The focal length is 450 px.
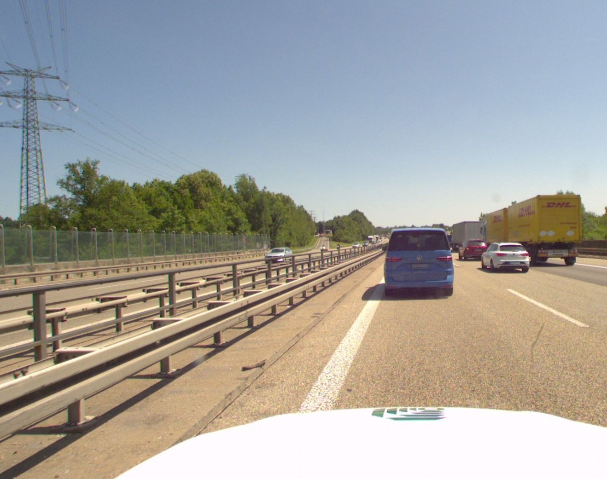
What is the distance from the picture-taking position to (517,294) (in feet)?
36.7

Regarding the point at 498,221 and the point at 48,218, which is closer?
the point at 498,221

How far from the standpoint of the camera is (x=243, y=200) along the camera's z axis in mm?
83905

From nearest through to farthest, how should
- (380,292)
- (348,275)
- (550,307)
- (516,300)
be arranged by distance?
(550,307)
(516,300)
(380,292)
(348,275)

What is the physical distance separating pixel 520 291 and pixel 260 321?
766 cm

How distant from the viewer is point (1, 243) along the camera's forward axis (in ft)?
103

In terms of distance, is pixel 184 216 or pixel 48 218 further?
pixel 184 216

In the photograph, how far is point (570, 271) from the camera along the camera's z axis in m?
18.2

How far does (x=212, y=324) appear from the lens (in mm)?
5575

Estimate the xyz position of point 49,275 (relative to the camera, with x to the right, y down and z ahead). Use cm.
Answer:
(-1555, 227, 3287)

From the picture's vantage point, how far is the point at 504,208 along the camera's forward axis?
31752 mm

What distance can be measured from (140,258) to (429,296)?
3787 centimetres

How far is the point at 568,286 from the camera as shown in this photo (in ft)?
42.0

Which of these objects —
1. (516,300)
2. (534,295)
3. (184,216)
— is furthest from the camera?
(184,216)

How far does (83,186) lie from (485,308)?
248 ft

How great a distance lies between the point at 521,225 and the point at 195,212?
65.6 m

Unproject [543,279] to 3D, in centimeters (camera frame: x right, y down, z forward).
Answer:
(892, 149, 1518)

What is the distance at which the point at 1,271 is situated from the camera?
31130 millimetres

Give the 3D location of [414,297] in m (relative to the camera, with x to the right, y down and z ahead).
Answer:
(2.95, 1.52, 11.42)

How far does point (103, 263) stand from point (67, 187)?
4357 cm

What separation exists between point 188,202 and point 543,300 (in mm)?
77015

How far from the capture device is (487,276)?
1711cm

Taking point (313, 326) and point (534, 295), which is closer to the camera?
point (313, 326)
